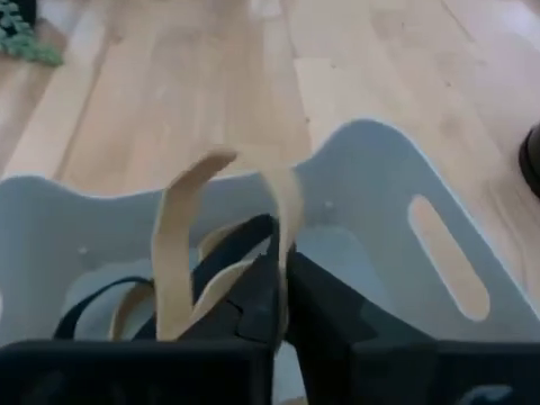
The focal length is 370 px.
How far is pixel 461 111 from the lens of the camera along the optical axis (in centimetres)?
31.5

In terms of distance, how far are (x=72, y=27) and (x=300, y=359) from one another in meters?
0.451

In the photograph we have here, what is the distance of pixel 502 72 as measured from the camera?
1.156ft

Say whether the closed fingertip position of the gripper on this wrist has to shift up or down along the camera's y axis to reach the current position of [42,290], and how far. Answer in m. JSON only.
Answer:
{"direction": "down", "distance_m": 0.025}

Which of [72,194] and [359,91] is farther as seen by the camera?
[359,91]

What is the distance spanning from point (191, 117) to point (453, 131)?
21.3 centimetres

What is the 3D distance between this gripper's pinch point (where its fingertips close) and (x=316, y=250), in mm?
116

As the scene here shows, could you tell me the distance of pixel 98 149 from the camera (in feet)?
0.909

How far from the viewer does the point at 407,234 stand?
0.574 ft

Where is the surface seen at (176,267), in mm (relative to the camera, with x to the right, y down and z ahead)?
(-38, 26, 142)

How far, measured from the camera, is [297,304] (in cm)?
8.8

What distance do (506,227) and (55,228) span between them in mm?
268

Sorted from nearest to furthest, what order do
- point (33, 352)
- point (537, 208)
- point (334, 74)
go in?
point (33, 352) → point (537, 208) → point (334, 74)

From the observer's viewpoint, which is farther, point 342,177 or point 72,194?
point 342,177

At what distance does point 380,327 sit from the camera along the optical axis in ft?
0.205

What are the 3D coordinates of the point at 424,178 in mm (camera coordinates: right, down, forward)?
(66, -10, 160)

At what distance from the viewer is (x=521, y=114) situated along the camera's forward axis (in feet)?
1.032

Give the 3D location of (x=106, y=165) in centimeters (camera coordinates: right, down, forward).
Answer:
(-12.4, -2.8, 26.6)

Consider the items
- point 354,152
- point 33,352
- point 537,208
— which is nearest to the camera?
point 33,352

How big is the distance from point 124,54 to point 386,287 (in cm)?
33.0

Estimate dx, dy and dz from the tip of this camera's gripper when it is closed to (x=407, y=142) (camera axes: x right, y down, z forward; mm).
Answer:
(58, -46, 57)

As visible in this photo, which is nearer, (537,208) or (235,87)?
(537,208)

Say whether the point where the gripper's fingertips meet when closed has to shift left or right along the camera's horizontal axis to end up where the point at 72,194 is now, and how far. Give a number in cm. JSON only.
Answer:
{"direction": "left", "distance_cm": 9.7}

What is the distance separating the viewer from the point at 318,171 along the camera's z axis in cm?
19.9

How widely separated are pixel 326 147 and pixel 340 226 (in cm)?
6.0

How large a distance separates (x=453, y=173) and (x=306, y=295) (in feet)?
0.761

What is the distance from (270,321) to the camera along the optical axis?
0.066 m
